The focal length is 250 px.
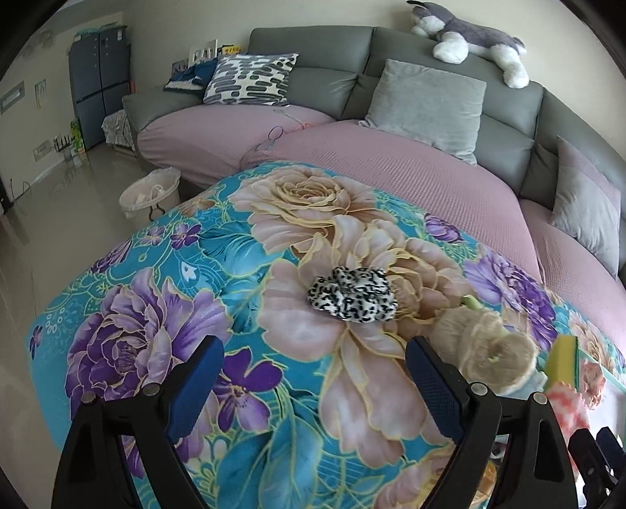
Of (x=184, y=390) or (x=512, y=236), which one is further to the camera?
(x=512, y=236)

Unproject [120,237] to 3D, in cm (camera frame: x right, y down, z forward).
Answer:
(-123.5, -13.7, 122.9)

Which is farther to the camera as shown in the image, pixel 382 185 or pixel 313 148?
pixel 313 148

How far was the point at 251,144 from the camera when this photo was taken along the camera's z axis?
62.2cm

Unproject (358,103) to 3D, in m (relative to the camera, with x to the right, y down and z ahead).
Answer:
(0.186, -0.632, 0.874)

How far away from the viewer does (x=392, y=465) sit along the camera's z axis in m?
0.135

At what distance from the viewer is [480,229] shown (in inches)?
14.93

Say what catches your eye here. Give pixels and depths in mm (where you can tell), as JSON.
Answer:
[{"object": "plush husky", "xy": [470, 36]}, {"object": "floral cloth", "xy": [162, 252], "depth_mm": 260}, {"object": "grey sofa", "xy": [314, 48]}, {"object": "white bin", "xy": [150, 192], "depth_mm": 732}, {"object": "black-and-white scrunchie", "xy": [352, 298], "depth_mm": 214}, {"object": "yellow-green sponge", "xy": [562, 360]}]

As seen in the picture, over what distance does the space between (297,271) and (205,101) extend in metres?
1.063

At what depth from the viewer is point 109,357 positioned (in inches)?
6.35

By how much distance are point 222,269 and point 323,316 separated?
0.392 ft

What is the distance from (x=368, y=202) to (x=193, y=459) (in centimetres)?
38.8

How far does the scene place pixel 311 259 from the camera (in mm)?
273

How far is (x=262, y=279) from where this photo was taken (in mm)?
250

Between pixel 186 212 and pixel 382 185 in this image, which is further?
pixel 382 185

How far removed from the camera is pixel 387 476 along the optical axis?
12.7 cm

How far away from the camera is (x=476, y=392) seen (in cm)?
6.2

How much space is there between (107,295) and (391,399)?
12.40 inches
